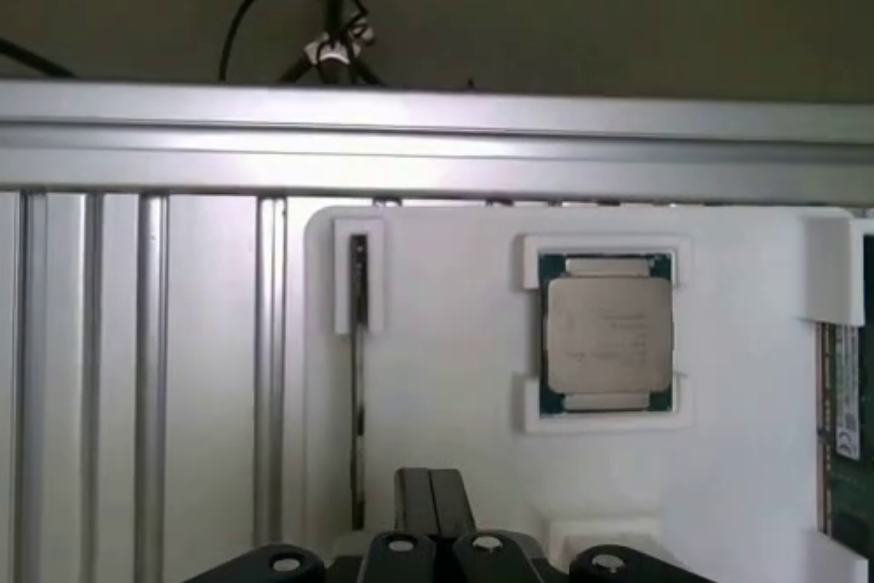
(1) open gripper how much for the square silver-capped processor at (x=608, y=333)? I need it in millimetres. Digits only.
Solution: 42
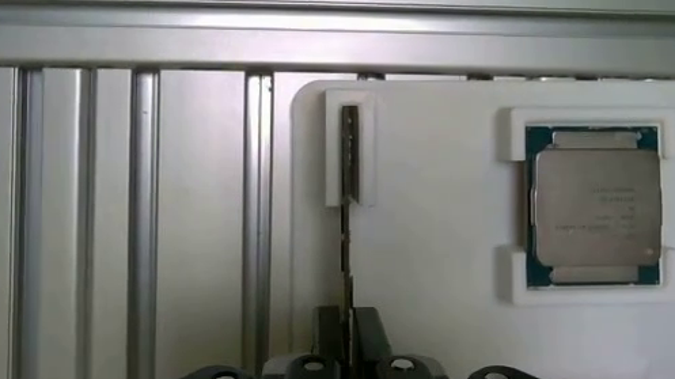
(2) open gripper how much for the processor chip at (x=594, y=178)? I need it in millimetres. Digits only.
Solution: 43
